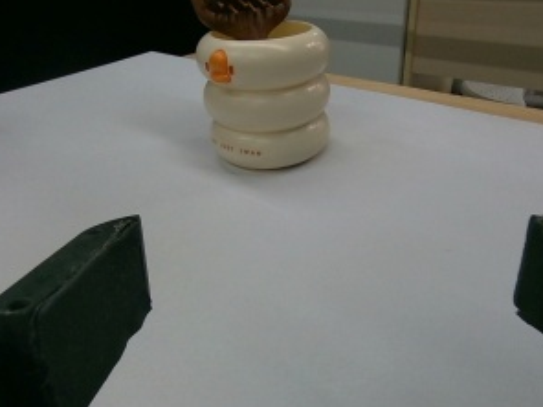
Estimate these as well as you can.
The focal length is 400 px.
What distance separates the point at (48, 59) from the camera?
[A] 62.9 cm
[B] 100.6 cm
B
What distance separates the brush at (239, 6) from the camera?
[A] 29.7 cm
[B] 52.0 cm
A
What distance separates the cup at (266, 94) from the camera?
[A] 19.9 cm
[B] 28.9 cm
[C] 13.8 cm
B
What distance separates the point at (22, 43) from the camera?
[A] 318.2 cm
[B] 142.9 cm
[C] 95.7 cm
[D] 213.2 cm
C
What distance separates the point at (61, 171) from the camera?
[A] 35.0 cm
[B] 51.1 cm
A
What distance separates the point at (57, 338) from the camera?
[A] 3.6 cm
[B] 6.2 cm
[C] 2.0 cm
B
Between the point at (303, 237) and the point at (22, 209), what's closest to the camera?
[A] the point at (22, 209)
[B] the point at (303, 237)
B
